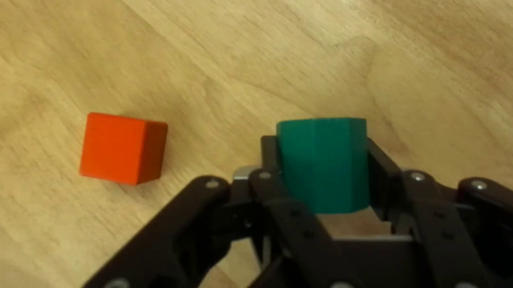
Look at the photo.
(1) If a robot used the green block at <322, 161>'s position as its estimate of where the orange block at <112, 147> is, which way would that estimate be off in the image, right or left?
[A] left
[B] right
Solution: B
(2) Which of the orange block at <112, 147> or the green block at <322, 161> would a right-to-left scan of the image pass over first?
[A] the green block
[B] the orange block
Solution: A
